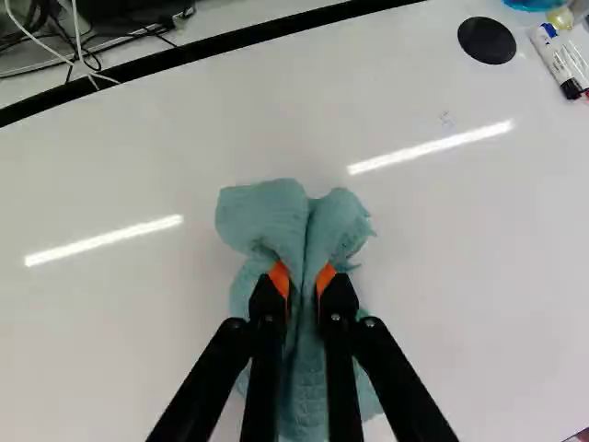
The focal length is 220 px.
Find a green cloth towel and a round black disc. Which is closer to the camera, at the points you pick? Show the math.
Green cloth towel: at (267, 220), depth ≈ 14.4 cm
Round black disc: at (483, 37), depth ≈ 31.3 cm
Comparison: 14.4 < 31.3
Answer: green cloth towel
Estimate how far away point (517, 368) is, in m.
0.238
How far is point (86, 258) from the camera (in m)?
0.261
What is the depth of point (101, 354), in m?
0.240
